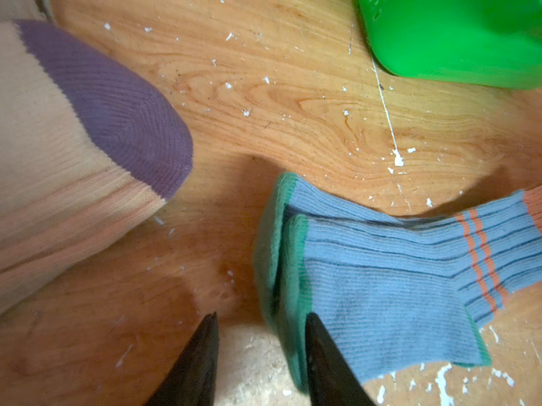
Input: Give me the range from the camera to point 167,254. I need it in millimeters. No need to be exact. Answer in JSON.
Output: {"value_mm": 103}
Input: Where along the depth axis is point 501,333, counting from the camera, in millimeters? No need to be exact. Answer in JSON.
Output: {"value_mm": 207}
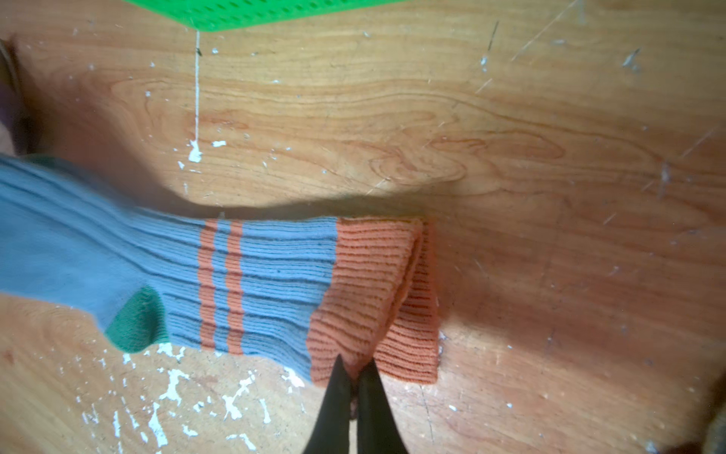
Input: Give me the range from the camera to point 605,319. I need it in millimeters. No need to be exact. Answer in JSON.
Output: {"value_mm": 104}
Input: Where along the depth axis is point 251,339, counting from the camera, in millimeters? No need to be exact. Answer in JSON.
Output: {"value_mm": 152}
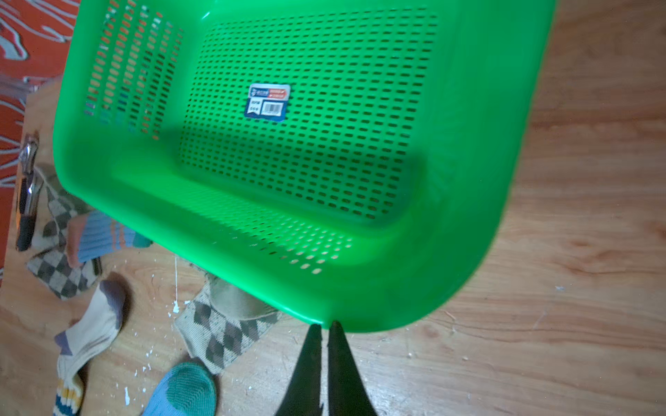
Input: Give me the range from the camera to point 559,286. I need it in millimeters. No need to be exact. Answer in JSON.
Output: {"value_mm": 146}
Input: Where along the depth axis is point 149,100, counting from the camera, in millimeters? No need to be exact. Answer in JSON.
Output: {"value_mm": 276}
